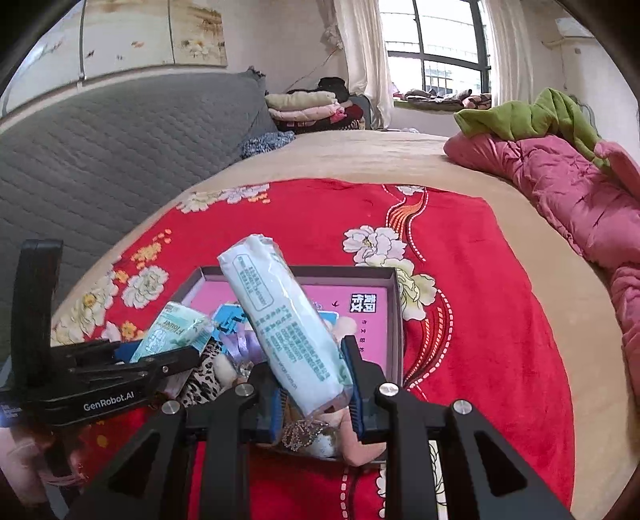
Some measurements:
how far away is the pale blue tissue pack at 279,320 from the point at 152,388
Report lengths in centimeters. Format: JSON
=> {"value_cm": 9.7}
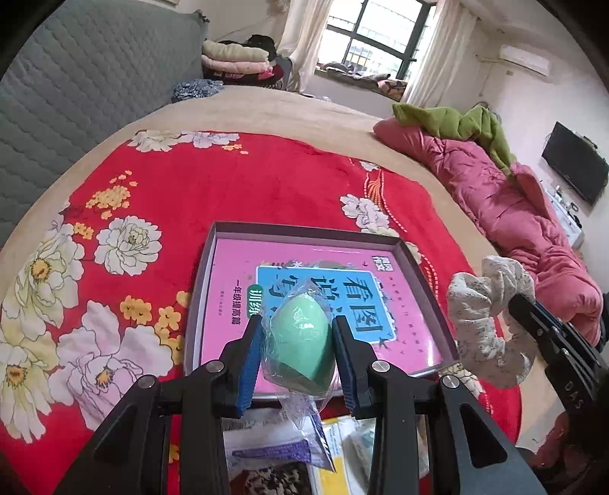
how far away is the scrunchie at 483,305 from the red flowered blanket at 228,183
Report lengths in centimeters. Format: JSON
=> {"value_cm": 41.8}
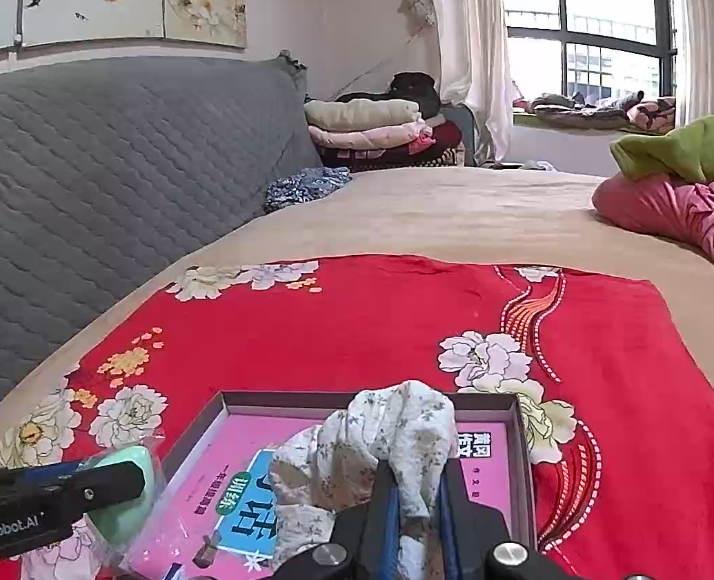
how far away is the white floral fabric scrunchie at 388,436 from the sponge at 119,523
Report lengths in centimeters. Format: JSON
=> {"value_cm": 15.7}
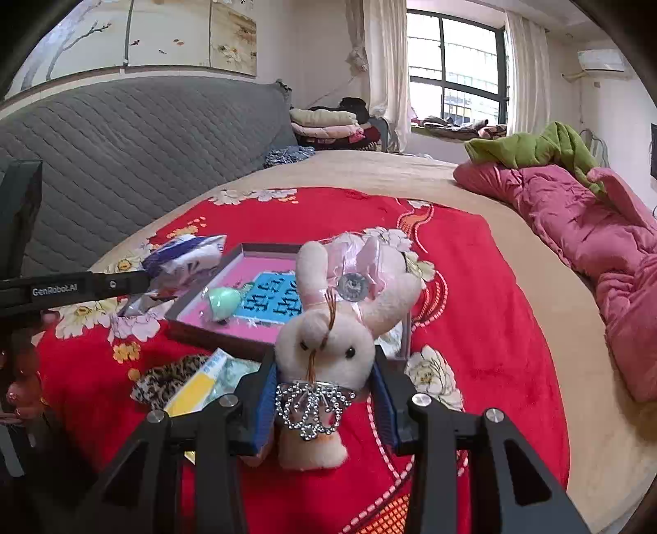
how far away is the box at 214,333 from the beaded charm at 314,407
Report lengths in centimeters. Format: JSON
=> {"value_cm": 21.2}
